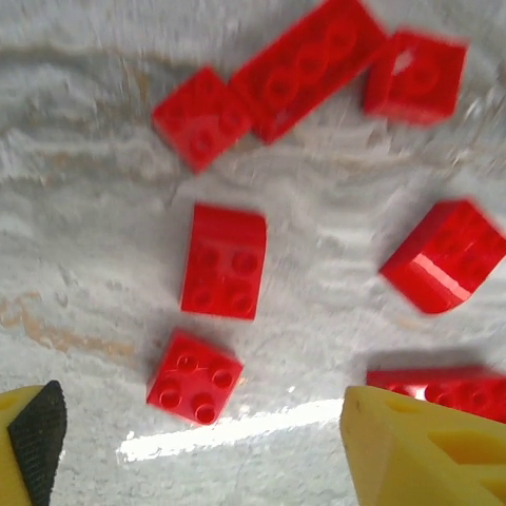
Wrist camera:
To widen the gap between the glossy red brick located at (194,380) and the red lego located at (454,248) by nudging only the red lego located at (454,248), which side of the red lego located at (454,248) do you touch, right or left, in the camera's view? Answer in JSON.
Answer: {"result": "left"}
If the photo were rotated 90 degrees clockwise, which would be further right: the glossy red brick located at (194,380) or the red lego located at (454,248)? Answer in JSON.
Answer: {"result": "the red lego"}
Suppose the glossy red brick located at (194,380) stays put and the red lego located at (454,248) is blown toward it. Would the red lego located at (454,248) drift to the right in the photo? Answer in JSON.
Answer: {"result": "no"}
